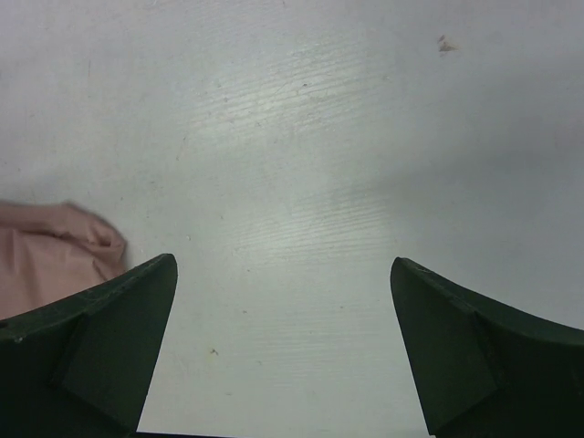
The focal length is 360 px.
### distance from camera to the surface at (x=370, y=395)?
30.8cm.

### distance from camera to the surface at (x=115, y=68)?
27.9cm.

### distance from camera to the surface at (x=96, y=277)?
35.1cm.

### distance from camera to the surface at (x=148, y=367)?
11.9cm.

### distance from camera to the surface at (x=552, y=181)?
22.2cm.

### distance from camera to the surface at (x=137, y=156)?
29.8cm.

